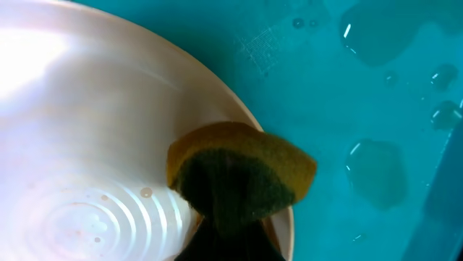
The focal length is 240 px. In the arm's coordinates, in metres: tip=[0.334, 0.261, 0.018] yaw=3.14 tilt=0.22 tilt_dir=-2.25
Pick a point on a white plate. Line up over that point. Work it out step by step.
White plate: pixel (106, 91)
Spot straight below the gripper: (223, 190)
Offset right in the picture ≈ -0.048 m
Offset up in the picture ≈ 0.048 m
Picture right, in the arm's axes = (cos(yaw), sin(yaw)) = (cos(3.14), sin(3.14)) = (-1.000, 0.002)
Picture up, in the arm's axes = (-sin(yaw), cos(yaw)) = (-0.002, -1.000)
Move = offset right * picture right + offset up * picture up = -0.048 * (-1.000, 0.002) + 0.048 * (-0.002, -1.000) = (0.048, -0.048) m
Goal = tip + move = (0.334, 0.261) + (0.048, -0.048) = (0.382, 0.213) m
Length of the move = sqrt(0.048^2 + (-0.048)^2) = 0.068 m
Already lined up (within 0.02 m)? 0.068 >= 0.02, so no
